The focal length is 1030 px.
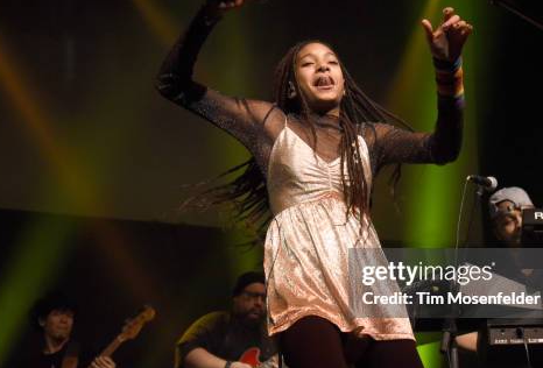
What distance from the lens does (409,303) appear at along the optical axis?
430 cm

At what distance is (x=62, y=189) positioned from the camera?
652 centimetres

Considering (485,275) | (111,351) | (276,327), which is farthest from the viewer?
(111,351)

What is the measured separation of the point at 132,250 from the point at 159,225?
242 millimetres

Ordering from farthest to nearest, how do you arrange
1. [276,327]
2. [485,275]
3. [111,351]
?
[111,351], [485,275], [276,327]

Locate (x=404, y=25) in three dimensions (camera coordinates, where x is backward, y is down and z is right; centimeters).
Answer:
(-679, -105, 88)

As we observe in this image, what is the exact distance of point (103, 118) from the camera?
660 cm

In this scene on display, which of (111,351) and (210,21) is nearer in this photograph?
(210,21)

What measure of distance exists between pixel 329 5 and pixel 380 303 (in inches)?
169

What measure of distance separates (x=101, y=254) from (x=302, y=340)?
4214mm

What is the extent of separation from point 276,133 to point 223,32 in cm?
379

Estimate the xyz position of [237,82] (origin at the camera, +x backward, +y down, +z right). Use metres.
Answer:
(-6.69, -0.66, -0.22)

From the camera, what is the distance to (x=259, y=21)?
22.3ft

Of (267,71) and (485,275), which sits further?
(267,71)

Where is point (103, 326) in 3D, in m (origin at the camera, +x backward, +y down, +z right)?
(-6.73, 0.94, -1.10)

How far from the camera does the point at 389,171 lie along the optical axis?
23.3ft

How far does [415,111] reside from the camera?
267 inches

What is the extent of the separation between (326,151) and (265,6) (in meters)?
3.92

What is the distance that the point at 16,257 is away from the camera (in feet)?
21.6

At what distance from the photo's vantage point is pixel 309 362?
8.56 feet

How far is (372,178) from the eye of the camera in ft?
10.1

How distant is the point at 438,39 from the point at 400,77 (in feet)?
12.9

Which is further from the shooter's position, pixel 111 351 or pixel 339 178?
pixel 111 351
